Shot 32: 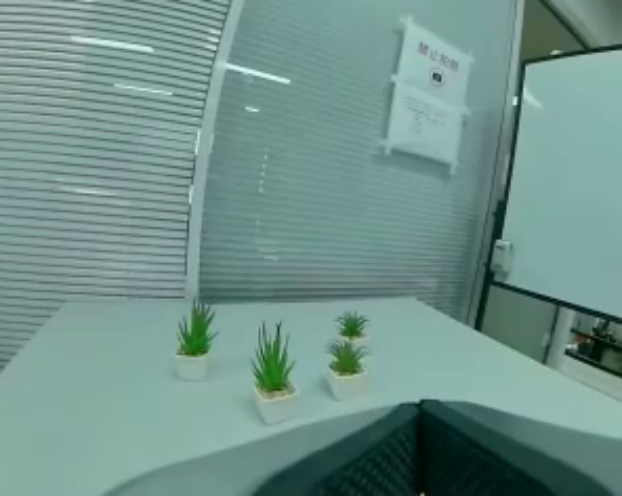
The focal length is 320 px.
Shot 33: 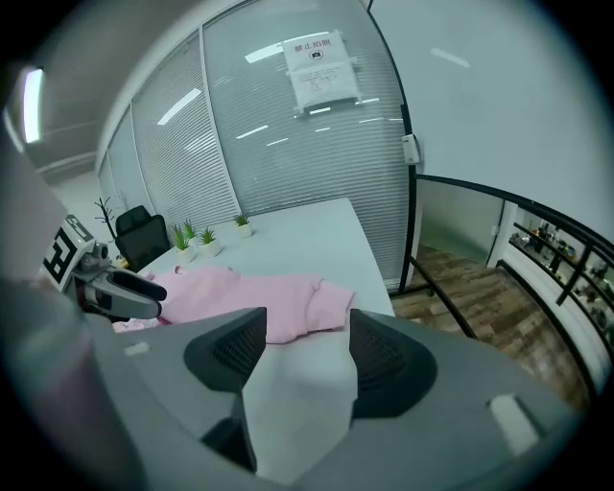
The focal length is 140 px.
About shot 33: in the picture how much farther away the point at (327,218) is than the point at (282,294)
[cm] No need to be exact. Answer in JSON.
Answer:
{"result_cm": 27}
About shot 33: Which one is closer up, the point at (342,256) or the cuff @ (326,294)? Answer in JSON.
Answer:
{"result": "cuff @ (326,294)"}
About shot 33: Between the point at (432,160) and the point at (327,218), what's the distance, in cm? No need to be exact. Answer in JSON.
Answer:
{"result_cm": 45}
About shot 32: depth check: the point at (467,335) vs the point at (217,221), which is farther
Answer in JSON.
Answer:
{"result": "point at (217,221)"}
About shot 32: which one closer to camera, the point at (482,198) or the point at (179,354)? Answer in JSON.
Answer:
{"result": "point at (179,354)"}
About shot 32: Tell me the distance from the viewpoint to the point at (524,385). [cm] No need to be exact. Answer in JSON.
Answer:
{"result_cm": 48}
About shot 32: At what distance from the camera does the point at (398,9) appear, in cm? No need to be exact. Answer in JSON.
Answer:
{"result_cm": 91}
